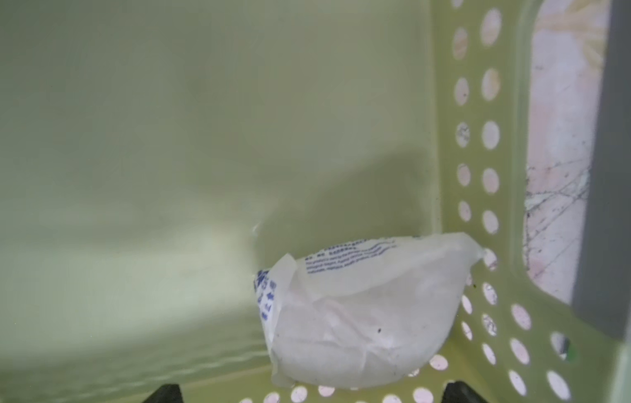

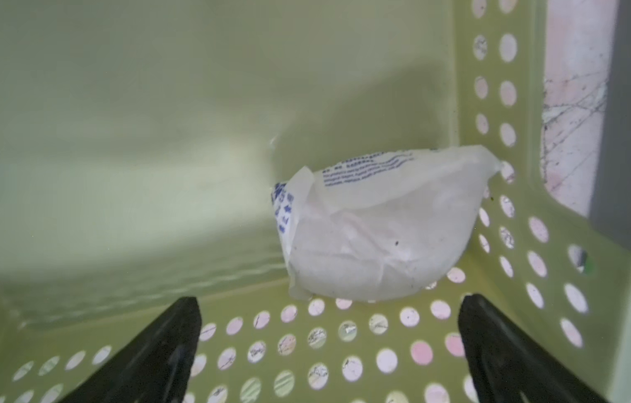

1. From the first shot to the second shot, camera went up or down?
down
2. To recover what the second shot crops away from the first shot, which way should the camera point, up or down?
up
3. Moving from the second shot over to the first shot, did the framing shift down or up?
up
